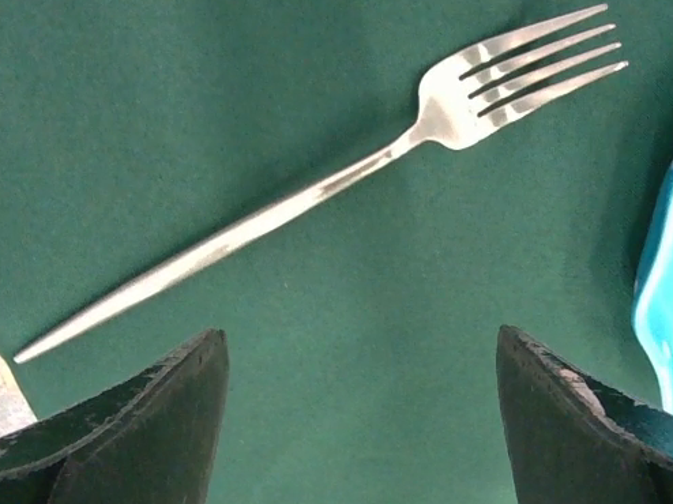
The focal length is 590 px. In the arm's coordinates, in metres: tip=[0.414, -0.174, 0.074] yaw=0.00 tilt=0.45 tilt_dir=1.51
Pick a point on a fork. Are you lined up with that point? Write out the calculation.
Fork: pixel (480, 91)
Spot straight below the gripper: (356, 249)
Offset right in the image ≈ 0.039 m
Offset up in the image ≈ 0.053 m
Image right, in the arm's axes = (cos(yaw), sin(yaw)) = (cos(0.00), sin(0.00)) = (1.000, 0.000)
Image up, in the arm's axes = (-sin(yaw), cos(yaw)) = (0.000, 1.000)
Move = offset right × image right + offset up × image up = 0.039 × (1.000, 0.000) + 0.053 × (0.000, 1.000) = (0.039, 0.053) m
Target = tip + move = (0.414, -0.174) + (0.039, 0.053) = (0.453, -0.121) m
Length of the move = √(0.039² + 0.053²) = 0.066 m
Lined up (within 0.02 m)? 0.066 ≥ 0.02, so no
